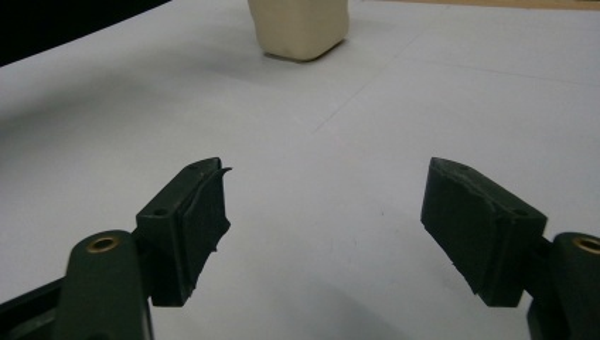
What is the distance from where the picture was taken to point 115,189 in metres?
0.212

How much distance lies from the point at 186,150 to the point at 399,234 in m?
0.163

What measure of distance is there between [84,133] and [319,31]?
0.765 ft

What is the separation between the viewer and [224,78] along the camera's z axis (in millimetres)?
310

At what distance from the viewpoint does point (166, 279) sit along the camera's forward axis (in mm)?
73

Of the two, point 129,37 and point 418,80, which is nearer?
point 418,80

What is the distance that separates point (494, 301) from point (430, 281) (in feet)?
0.200

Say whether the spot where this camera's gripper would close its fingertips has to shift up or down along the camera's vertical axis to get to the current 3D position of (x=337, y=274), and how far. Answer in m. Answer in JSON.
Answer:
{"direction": "down", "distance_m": 0.039}

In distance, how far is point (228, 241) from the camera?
6.48 inches

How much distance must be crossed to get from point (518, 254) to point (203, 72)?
0.324m

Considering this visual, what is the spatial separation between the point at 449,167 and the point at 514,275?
0.108 feet

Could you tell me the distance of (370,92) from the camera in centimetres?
25.0

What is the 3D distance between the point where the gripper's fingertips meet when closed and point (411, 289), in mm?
61

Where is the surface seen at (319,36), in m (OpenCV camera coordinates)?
(0.019, -0.128, 0.290)

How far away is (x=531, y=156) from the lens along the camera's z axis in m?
0.174

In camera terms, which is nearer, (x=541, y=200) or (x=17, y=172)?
(x=541, y=200)

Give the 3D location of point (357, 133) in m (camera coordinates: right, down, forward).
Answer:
(0.041, -0.026, 0.214)

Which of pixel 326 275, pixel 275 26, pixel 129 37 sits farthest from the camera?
pixel 129 37

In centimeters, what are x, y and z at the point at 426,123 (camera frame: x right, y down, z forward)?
(8.8, -3.2, 21.0)

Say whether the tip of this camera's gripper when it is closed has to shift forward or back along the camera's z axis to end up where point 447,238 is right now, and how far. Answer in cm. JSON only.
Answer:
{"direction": "back", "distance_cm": 2.3}

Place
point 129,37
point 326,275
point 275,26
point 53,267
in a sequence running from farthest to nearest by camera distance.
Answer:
point 129,37 > point 275,26 > point 53,267 > point 326,275

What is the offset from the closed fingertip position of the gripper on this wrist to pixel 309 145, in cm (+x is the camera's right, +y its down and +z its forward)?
(-0.2, -2.6, 10.1)

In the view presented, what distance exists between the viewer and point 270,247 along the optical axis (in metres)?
0.158

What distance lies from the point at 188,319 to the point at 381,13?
1.271 ft

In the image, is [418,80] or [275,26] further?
[275,26]

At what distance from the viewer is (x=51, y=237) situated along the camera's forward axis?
18.8cm

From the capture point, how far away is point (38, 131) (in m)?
0.290
